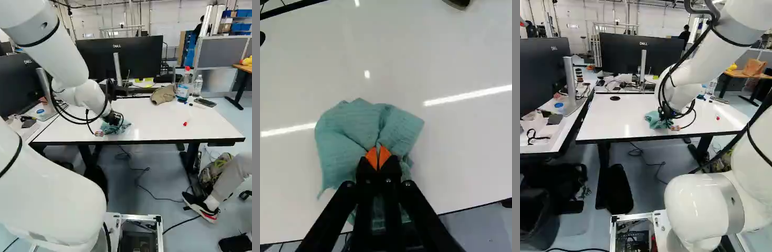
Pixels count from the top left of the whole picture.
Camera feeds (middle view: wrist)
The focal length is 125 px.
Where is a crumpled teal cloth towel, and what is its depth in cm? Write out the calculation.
Position in the image: (343, 128)
Edges: (317, 148), (414, 143)
Apparent span = √((414 − 317)² + (148 − 143)²) = 97 px
Physical span ≈ 14.0 cm
Distance = focal length × physical span / apparent span = 125 × 14.0 / 97 = 18.0 cm
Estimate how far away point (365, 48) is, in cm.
29.0
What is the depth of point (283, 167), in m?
0.22
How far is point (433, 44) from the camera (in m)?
0.27
